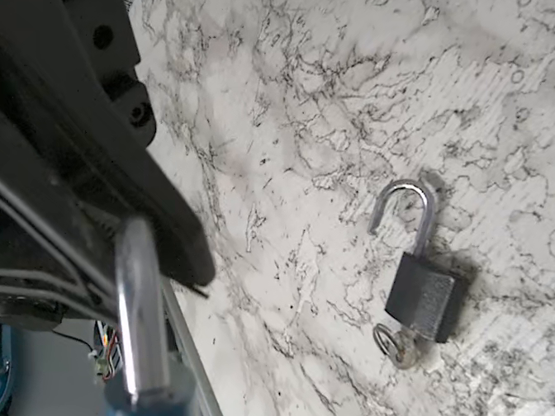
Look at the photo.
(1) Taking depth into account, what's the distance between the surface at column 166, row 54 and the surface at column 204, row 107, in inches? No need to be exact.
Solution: Straight line: 4 in.
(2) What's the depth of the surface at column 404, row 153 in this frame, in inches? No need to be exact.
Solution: About 11 in.
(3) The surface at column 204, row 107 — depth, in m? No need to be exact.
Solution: Approximately 0.45 m.
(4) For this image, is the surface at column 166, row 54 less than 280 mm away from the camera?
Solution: no
